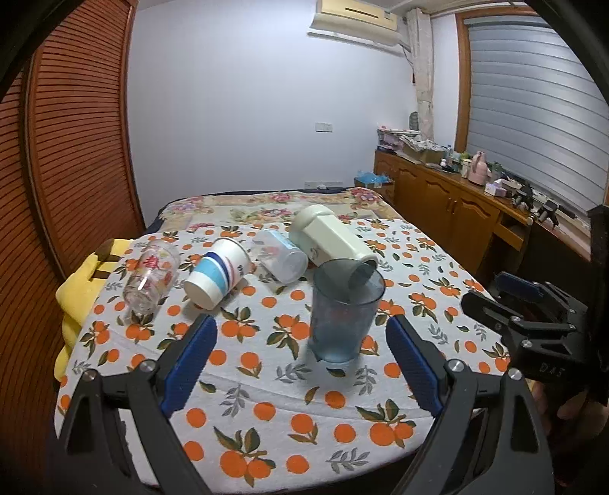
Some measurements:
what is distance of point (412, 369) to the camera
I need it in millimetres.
81 mm
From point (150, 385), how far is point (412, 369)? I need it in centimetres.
10.0 cm
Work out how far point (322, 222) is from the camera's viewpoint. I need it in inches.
13.7 in
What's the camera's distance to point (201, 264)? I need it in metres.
0.281 m
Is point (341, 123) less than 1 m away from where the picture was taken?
no
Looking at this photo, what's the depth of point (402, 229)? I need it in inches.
20.9 in
